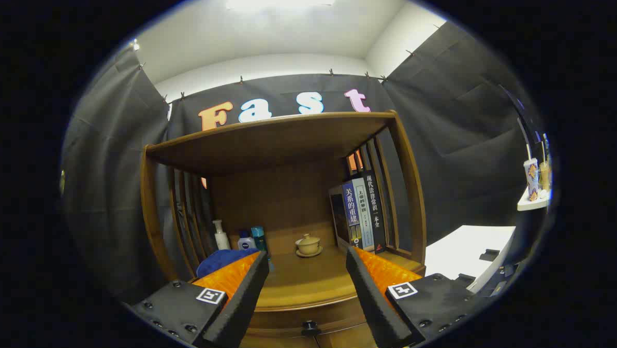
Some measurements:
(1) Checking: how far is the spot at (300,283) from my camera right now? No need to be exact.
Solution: 32 cm
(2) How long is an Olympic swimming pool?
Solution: 50 metres
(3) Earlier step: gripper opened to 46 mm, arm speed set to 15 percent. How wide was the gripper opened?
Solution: 46 mm
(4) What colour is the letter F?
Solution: Orange
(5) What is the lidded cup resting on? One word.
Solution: Saucer
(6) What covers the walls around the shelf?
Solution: The walls are covered with dark cloth.
